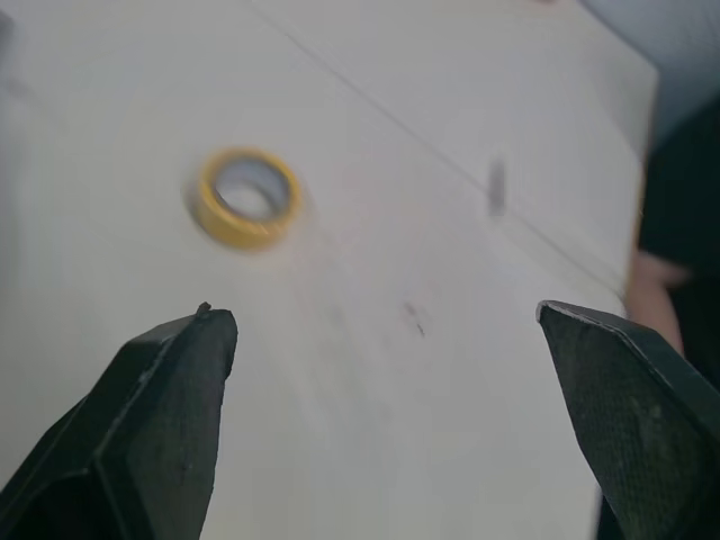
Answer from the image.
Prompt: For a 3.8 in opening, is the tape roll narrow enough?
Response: yes

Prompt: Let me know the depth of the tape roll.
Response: 8.2 in

